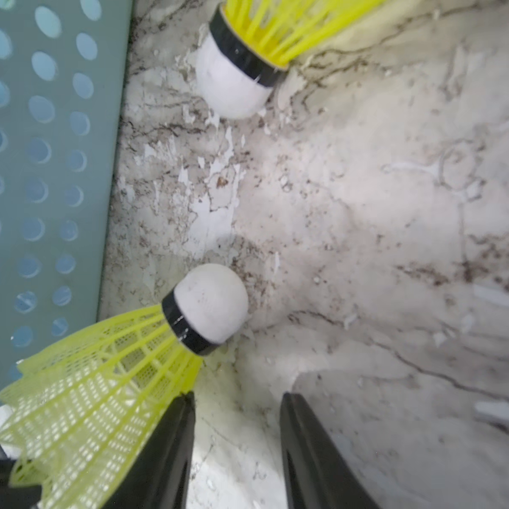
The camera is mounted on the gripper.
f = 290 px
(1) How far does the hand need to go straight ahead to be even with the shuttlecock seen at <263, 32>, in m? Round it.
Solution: 0.04 m.
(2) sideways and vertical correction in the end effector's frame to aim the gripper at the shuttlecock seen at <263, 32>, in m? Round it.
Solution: Right 0.01 m / up 0.10 m.
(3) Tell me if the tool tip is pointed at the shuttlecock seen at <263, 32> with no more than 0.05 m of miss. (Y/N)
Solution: N
